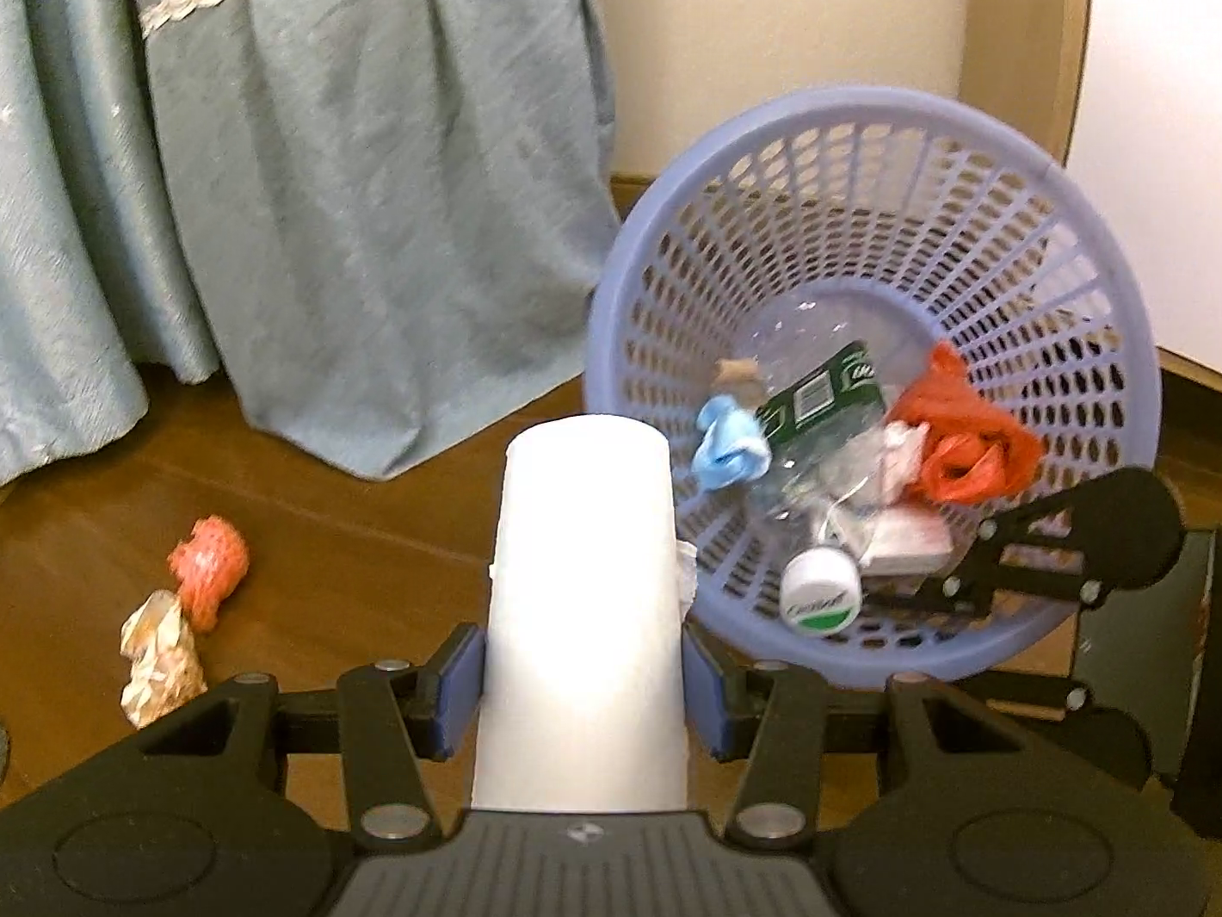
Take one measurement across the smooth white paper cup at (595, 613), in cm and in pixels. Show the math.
Real span: about 4.1 cm
Edges: (488, 612), (681, 615)
Span in pixels = sqrt((681 - 488)^2 + (615 - 612)^2) = 193 px
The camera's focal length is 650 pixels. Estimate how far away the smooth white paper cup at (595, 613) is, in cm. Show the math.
Depth = focal length * real span / span in pixels = 650 * 4.1 / 193 = 13.8 cm
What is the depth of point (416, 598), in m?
0.38
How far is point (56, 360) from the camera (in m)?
0.39
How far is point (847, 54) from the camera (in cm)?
54.9
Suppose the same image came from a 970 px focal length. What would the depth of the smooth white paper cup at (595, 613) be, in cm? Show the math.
Depth = focal length * real span / span in pixels = 970 * 4.1 / 193 = 20.6 cm
